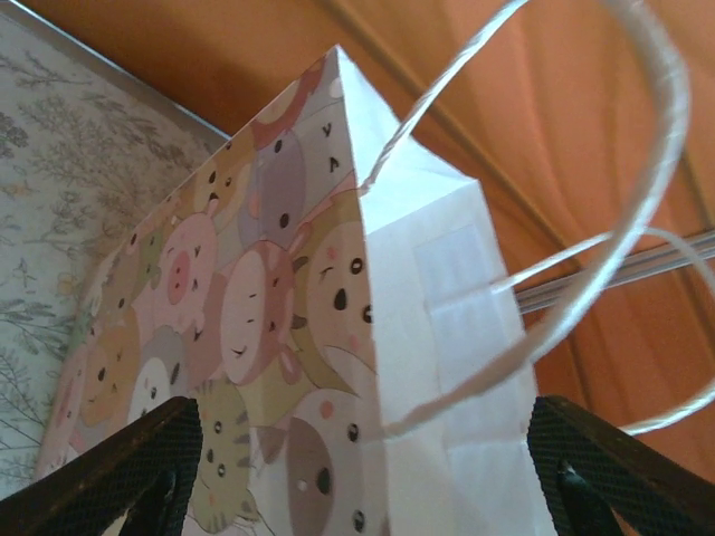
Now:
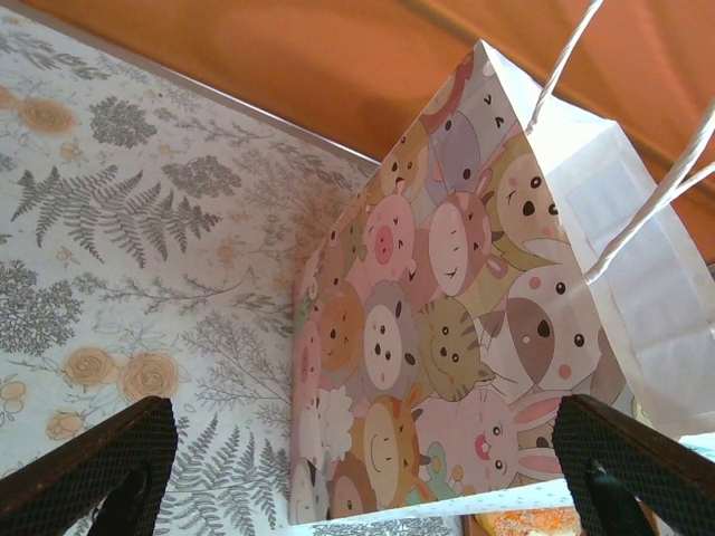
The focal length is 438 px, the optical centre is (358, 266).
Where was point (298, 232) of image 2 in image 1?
[108, 219]
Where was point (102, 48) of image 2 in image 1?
out of view
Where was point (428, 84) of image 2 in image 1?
[299, 65]
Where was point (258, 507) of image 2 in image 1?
out of view
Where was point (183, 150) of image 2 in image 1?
out of view
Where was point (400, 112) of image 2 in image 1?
[262, 89]
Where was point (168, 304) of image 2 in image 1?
out of view
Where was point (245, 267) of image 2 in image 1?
[14, 262]
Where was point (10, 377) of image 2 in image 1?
out of view
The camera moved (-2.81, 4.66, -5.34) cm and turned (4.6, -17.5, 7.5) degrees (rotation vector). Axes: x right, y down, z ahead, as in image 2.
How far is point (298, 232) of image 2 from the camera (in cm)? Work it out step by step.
Match in image 1: (108, 219)
Lens distortion: small
With the camera's turn undone = (108, 219) rotated by (-4.6, 17.5, -7.5) degrees = (262, 279)
Parallax in y = 279 - 232 = 47 px
Pixels from centre = 279 - 266 = 13 px
Depth = (focal length * move down - pixels from centre * move ahead) / parallax = (438 * 4.66 - 13 * (-5.34)) / 47 = (2041.08 - (-69.42)) / 47 = 2110.5 / 47 = 44.9 cm
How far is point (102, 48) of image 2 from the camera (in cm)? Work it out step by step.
Match in image 1: out of view, so can't triangulate
Depth by eye ≈ 44.7 cm
